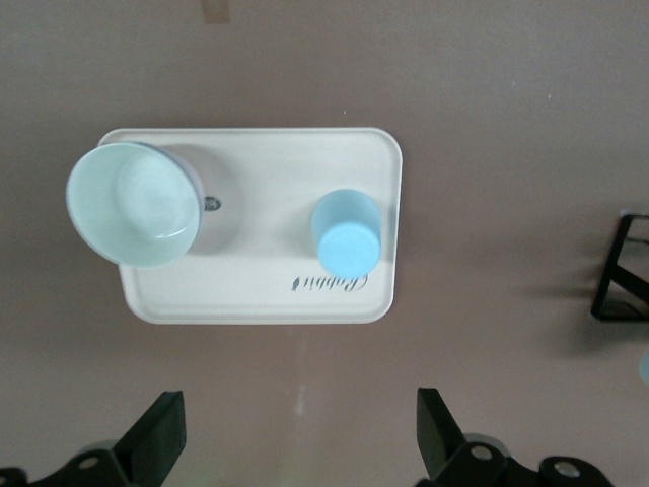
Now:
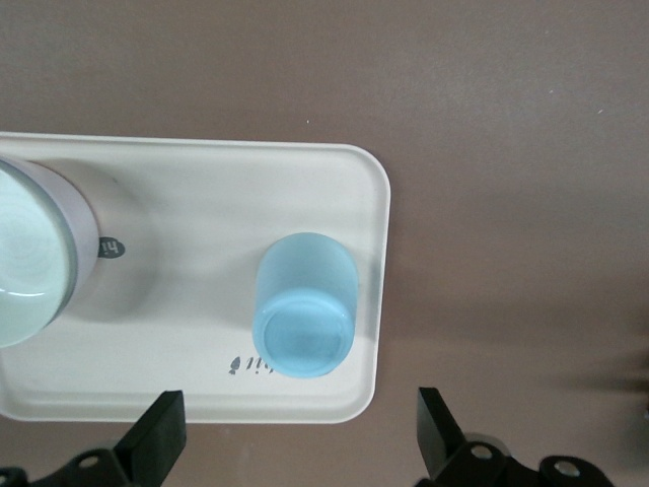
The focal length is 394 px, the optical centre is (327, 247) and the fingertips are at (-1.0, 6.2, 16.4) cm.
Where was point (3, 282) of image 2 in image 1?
[145, 228]
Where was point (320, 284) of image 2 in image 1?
[358, 219]
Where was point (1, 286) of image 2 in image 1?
[146, 231]
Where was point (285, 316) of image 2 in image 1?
[337, 240]
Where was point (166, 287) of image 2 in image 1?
[250, 229]
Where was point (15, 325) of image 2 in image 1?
[161, 254]
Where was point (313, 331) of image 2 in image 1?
[355, 247]
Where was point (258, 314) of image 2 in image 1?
[319, 240]
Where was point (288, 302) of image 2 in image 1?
[338, 231]
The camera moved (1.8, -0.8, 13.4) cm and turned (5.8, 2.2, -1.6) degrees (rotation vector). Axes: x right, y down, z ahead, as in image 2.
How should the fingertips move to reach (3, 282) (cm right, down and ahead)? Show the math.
In image 1: (145, 228)
Lens distortion: small
With the camera's turn undone = (145, 228) rotated by (-5.8, -2.2, 1.6) degrees = (126, 263)
Disparity in x = 126 - 3 = 123 px
Pixels from centre = 126 - 327 = -201 px
Depth = (focal length * move right - pixels from centre * move ahead) / disparity = (394 * 1.8 - (-201) * 13.4) / 123 = (709.2 - (-2693.4)) / 123 = 3402.6 / 123 = 27.7 cm
Right of the camera ≈ -23.1 cm
Down from the camera ≈ 2.5 cm
Offset = (right, down, depth) - fingertips = (-23.1, 2.5, 27.7) - (-1.0, 6.2, 16.4) = (-22.1, -3.7, 11.3) cm
If I closed now, would that point be between the fingertips? no
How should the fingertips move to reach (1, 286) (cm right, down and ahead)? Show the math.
In image 1: (146, 231)
Lens distortion: small
With the camera's turn undone = (146, 231) rotated by (-5.8, -2.2, 1.6) degrees = (127, 266)
Disparity in x = 127 - 1 = 126 px
Pixels from centre = 127 - 327 = -200 px
Depth = (focal length * move right - pixels from centre * move ahead) / disparity = (394 * 1.8 - (-200) * 13.4) / 126 = (709.2 - (-2680)) / 126 = 3389.2 / 126 = 26.9 cm
Right of the camera ≈ -22.5 cm
Down from the camera ≈ 2.7 cm
Offset = (right, down, depth) - fingertips = (-22.5, 2.7, 26.9) - (-1.0, 6.2, 16.4) = (-21.5, -3.5, 10.5) cm
If I closed now, would that point be between the fingertips? no
